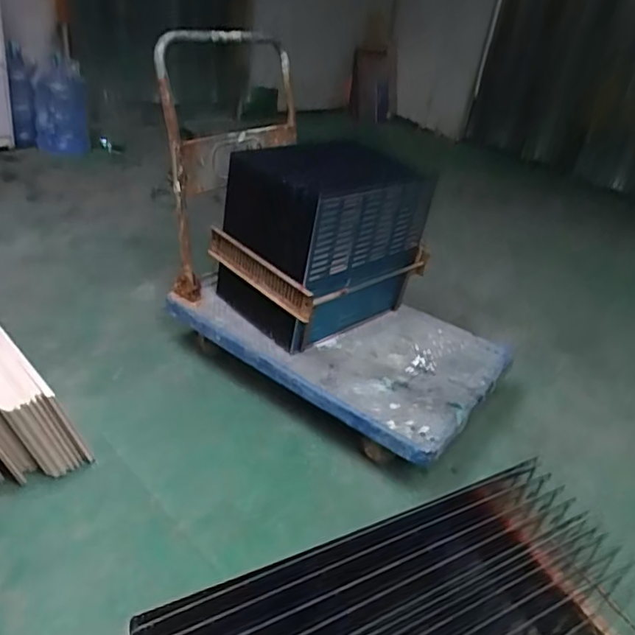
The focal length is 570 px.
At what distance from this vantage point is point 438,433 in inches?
50.38

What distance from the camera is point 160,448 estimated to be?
1.388m

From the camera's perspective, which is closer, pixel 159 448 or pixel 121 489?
pixel 121 489

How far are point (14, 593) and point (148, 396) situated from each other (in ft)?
1.791

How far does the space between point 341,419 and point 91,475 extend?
0.570 meters

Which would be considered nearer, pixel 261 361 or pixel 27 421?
pixel 27 421

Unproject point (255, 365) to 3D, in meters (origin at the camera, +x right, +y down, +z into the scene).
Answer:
(-0.157, 0.121, 1.449)

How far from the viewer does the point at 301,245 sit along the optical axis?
1326 millimetres

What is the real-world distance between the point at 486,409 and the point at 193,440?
2.821ft

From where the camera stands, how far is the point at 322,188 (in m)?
1.276

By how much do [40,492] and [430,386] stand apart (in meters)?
0.916

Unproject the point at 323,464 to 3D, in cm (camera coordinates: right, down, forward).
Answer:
(1.6, 36.5, 140.9)

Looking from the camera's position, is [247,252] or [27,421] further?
[247,252]

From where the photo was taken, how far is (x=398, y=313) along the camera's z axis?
1.729 meters

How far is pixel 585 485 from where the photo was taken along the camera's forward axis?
142.1 cm

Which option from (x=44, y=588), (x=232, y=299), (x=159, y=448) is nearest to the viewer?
(x=44, y=588)

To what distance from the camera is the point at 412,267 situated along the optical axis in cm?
163.8

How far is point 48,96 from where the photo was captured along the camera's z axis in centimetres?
250.9

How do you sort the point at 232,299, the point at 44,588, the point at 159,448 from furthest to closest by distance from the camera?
the point at 232,299
the point at 159,448
the point at 44,588

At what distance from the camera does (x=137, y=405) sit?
4.762ft

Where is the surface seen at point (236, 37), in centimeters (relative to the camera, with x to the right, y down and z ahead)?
(-22.7, -78.2, 158.4)

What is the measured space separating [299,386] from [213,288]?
0.454 metres

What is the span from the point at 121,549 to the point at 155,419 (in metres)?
0.370
